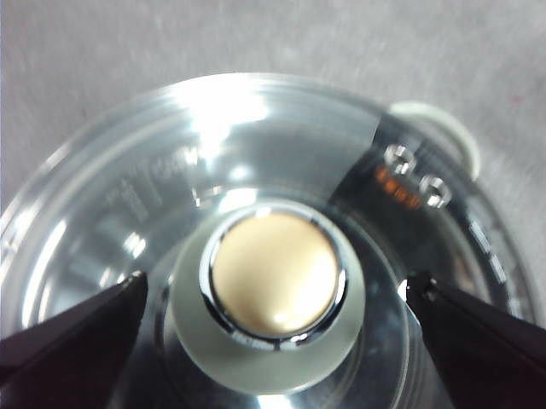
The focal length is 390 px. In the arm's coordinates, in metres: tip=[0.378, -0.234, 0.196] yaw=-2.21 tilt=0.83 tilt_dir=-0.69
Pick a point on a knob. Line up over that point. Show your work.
Knob: pixel (275, 273)
Where the gripper would land: (279, 283)
Offset right in the image: about -0.002 m
Offset up in the image: about -0.002 m
Image right, in the arm's axes = (cos(yaw), sin(yaw)) = (cos(-2.21), sin(-2.21)) = (-0.597, -0.803)
Image up, in the arm's axes = (-sin(yaw), cos(yaw)) = (0.803, -0.597)
Move = offset right * image right + offset up * image up = -0.002 * (-0.597, -0.803) + (-0.002) * (0.803, -0.597) = (0.000, 0.003) m
New position = tip + move = (0.378, -0.234) + (0.000, 0.003) = (0.378, -0.231) m
Length of the move = sqrt(0.000^2 + 0.003^2) = 0.003 m
Lined up before the move (within 0.02 m)? 0.003 < 0.02, so yes
